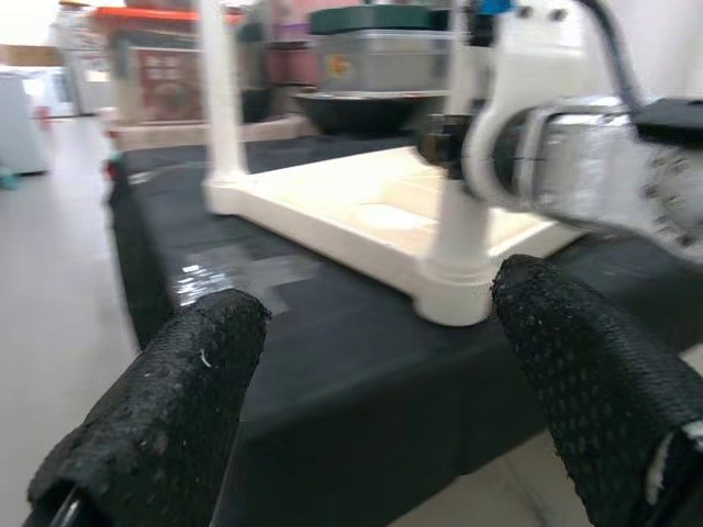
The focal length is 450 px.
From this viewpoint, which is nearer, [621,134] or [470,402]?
[621,134]

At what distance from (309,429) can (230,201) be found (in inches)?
13.72

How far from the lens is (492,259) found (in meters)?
0.319

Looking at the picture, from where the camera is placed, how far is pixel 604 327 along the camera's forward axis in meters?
0.069

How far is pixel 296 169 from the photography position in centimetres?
59.5

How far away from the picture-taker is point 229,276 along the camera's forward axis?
0.383m

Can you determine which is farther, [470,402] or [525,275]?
[470,402]

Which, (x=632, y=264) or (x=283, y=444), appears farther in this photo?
(x=632, y=264)

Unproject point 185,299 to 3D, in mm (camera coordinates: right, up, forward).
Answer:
(-131, -30, 344)

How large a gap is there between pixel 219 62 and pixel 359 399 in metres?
0.410

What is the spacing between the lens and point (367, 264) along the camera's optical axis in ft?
1.286

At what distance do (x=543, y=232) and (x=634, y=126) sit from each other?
0.230 metres

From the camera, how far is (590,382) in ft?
0.222

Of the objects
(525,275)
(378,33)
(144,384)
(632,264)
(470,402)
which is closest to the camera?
(144,384)

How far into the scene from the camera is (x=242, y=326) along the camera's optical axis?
8.8cm

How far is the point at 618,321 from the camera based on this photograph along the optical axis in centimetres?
7.0

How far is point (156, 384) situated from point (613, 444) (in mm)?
65

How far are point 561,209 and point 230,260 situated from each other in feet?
0.963

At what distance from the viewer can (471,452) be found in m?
0.324

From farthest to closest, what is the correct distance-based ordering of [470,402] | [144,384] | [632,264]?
[632,264] > [470,402] > [144,384]

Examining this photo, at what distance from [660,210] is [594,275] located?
239 millimetres

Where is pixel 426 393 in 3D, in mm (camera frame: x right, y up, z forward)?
(45, -83, 278)

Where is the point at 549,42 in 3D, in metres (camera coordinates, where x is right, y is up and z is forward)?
(0.099, 0.112, 0.227)
